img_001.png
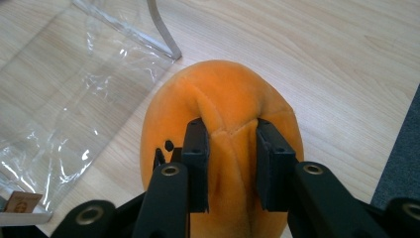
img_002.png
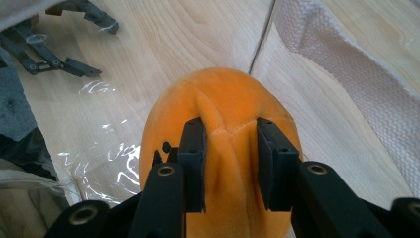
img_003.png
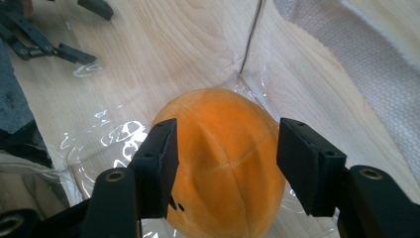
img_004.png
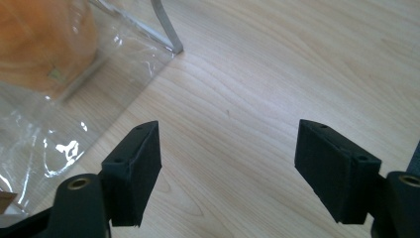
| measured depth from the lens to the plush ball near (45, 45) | 188 millimeters |
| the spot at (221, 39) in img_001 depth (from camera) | 292 millimeters |
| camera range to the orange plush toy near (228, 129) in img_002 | 88 millimeters |
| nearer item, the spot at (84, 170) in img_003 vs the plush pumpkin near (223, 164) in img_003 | The plush pumpkin near (223, 164) in img_003 |
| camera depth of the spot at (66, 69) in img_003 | 279 millimeters |
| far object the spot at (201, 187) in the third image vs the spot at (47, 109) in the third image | The spot at (47, 109) in the third image |
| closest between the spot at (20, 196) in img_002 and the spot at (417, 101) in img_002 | The spot at (417, 101) in img_002 |
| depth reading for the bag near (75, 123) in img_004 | 240 millimeters |
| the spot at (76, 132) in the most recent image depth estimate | 237 millimeters |
